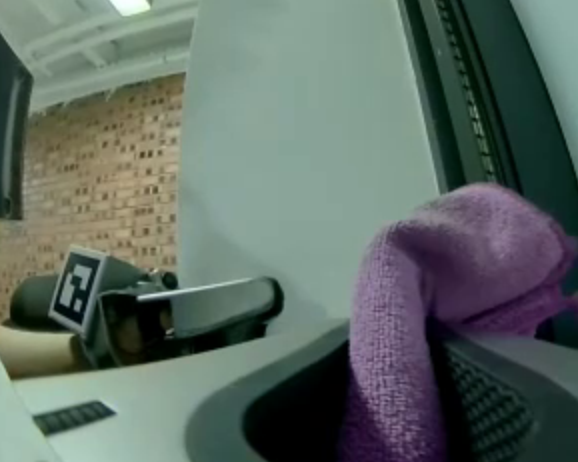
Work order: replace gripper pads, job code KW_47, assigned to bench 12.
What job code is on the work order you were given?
KW_47
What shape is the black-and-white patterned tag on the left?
Roughly square
What's the distance from my viewpoint to the cloth seen at x=425, y=361? Give it in metres. Answer in JSON.
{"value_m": 0.083}
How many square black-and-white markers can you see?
There is one black-and-white marker.
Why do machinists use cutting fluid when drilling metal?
It cools and lubricates the drill bit, so the bit lasts longer and cuts more cleanly.
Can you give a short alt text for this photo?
A purple cloth is draped in front of the camera, with a pale panel and a brick wall behind it.
